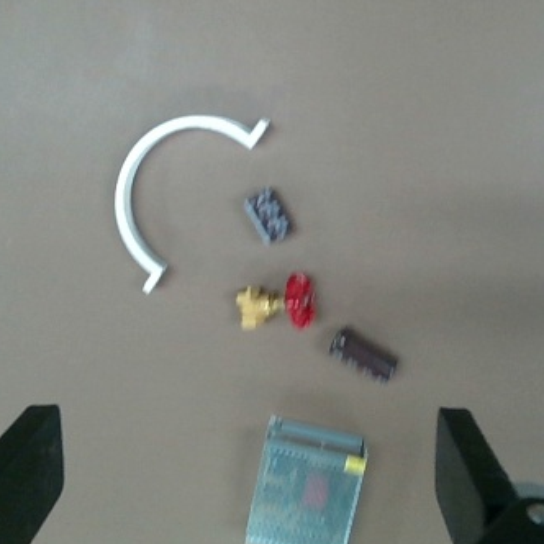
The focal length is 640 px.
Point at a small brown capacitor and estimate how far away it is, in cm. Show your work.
Location: (364, 356)
Edge pixels: (335, 337), (394, 373)
Size in pixels = sqrt((394 - 335)^2 + (373 - 337)^2) = 69 px
Real size ≈ 6.6 cm
Distance = focal length * real size / size in pixels = 640 * 6.6 / 69 = 61.2 cm
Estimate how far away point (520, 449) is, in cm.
63.4
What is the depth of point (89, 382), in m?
0.654
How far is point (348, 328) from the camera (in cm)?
63.1
